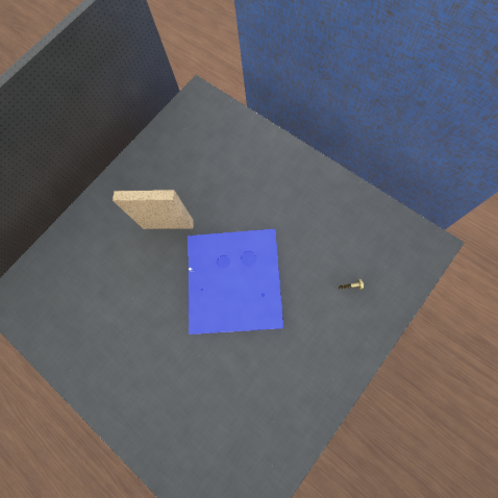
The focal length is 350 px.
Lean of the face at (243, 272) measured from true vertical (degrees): 90 deg
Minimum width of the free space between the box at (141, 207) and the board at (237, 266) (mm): 18 mm
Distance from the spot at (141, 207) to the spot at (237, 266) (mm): 212 mm
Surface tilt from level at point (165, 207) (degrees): 90 deg
